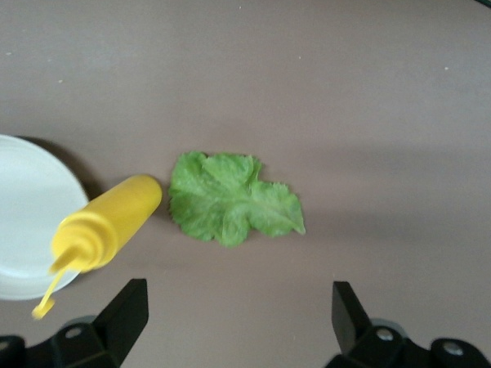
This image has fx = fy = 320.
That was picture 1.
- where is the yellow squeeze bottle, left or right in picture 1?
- Left.
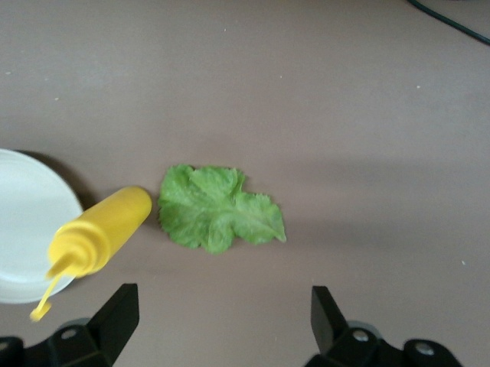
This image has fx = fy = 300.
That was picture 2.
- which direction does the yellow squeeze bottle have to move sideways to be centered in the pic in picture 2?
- Right.
